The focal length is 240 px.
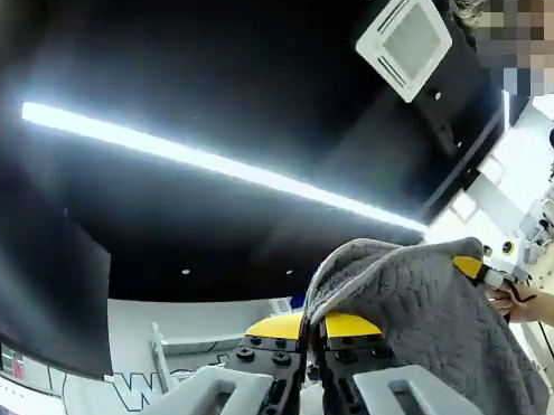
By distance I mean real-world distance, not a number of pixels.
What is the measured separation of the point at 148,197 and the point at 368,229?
3.35 m

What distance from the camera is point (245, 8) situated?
1131 mm

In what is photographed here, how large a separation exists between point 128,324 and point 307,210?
2.65 meters

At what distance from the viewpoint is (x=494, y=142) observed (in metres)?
3.55

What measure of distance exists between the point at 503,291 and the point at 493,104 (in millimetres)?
4682

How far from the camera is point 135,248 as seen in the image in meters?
2.14

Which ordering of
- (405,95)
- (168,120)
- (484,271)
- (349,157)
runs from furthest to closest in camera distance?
(349,157) → (405,95) → (168,120) → (484,271)

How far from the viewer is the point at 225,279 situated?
9.927ft

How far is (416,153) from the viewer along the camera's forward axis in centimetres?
283.6

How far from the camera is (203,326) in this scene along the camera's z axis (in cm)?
276.8

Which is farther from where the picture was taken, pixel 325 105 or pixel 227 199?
pixel 227 199

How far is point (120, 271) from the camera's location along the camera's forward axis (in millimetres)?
2217

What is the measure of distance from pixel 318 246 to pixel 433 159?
232.5cm

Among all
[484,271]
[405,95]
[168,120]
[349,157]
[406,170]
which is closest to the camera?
[484,271]

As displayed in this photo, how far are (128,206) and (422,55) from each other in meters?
3.03

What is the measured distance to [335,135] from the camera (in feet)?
7.07

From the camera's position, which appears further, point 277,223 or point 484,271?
point 277,223

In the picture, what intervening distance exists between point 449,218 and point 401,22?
4860mm

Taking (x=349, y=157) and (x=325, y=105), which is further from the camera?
(x=349, y=157)

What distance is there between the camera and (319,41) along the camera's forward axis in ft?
4.78

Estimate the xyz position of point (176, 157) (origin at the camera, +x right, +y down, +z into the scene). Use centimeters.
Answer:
(-73.3, -35.6, 157.0)

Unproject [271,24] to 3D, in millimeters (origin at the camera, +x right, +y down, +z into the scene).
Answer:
(-87, -1252, 1265)

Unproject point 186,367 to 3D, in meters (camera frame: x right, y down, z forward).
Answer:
(-1.112, 1.810, 2.119)
